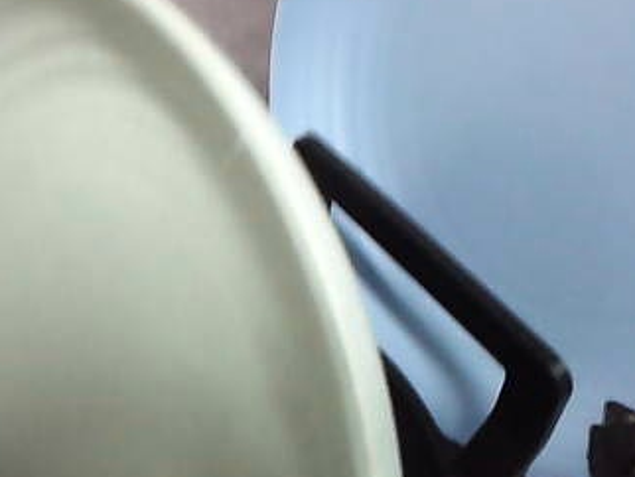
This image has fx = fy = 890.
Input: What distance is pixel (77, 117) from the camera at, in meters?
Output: 0.186 m
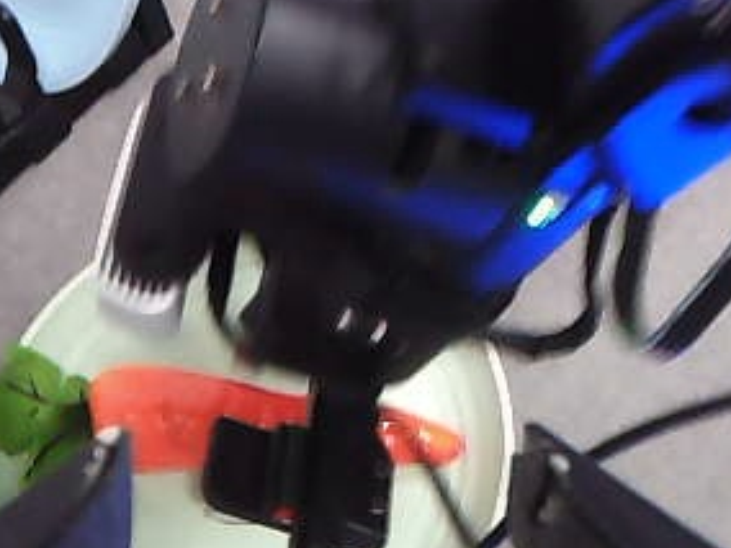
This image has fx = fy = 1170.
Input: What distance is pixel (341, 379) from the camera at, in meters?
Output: 0.334 m
